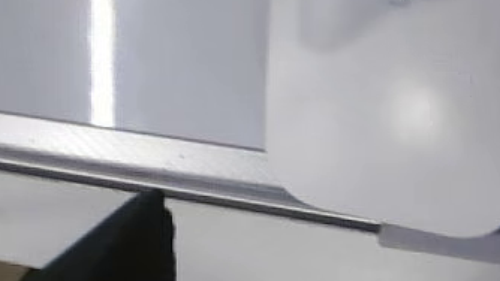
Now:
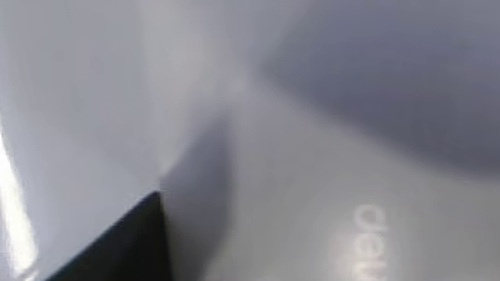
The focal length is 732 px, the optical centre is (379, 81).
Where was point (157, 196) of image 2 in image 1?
on the gripper
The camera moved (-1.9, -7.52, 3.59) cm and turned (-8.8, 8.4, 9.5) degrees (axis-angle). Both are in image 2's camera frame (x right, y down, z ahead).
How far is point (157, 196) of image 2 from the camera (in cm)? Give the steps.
In image 1: it moves with the camera, so can't triangulate
Depth ≈ 11.3 cm
